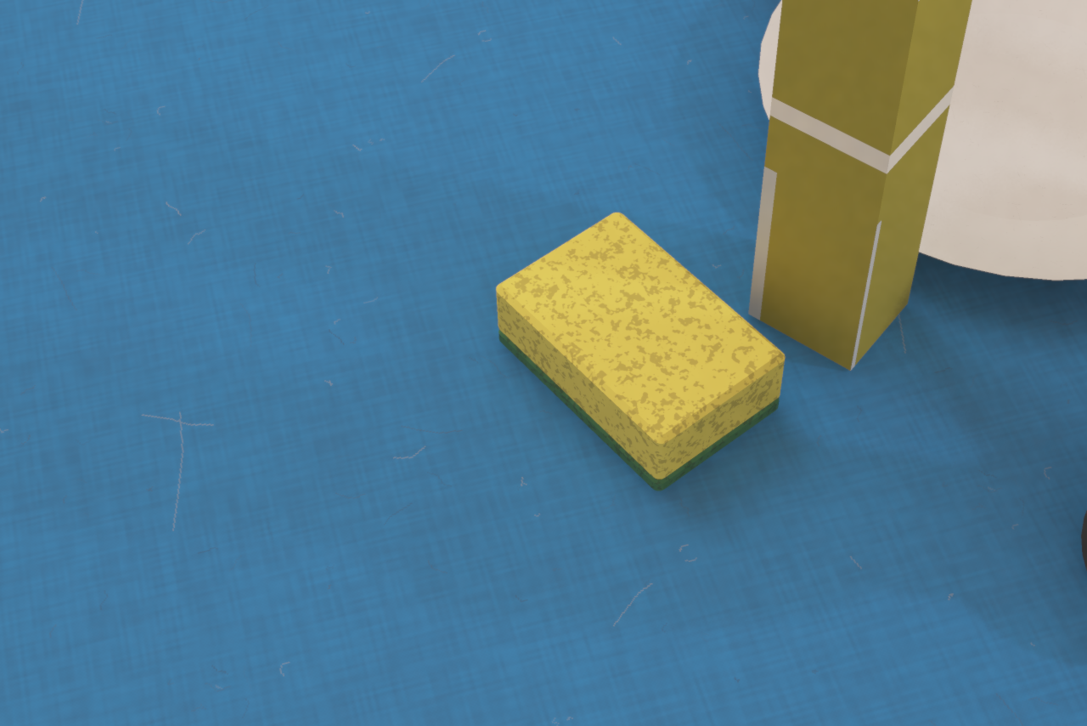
[request] How much distance lies between point (828, 182) and the sponge @ (639, 349), point to point?
[reply] About 85 mm apart.
[request] Is point (840, 31) farther from the camera than point (850, 331), or is it the other way around?
[reply] I think point (850, 331).
[request] What's the spatial distance between point (850, 331) and point (668, 314)?
[reply] That's roughly 64 mm.
[request] What's the camera's distance to the sponge @ (639, 349)?
[reply] Approximately 619 mm.
[request] For this image, is point (828, 182) less than 400 mm away from the camera? True or false?
[reply] false
[request] What is the distance between the camera and point (670, 340)?
[reply] The camera is 621 mm from point (670, 340).
